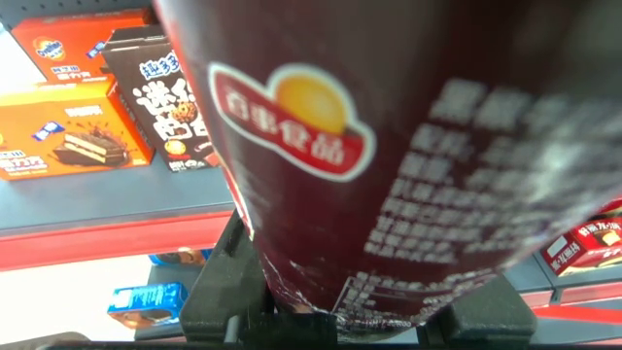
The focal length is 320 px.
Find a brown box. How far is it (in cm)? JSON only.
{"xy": [139, 54], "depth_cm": 26.3}
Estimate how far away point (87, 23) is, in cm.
41.4
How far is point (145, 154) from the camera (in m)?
0.363
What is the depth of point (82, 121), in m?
0.322
